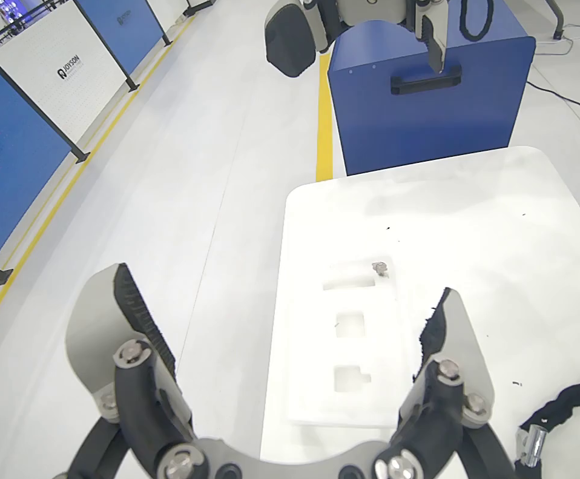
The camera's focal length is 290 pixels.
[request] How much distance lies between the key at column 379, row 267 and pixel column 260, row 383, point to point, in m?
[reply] Approximately 0.819 m
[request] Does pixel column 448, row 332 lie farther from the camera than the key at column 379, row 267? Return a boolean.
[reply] False
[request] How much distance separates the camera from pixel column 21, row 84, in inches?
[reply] Approximately 108.4 in
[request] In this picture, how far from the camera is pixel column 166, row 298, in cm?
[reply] Approximately 152.9 cm
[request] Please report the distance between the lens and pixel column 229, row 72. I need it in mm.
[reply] Approximately 3199 mm
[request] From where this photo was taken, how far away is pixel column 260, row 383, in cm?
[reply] Approximately 109.7 cm
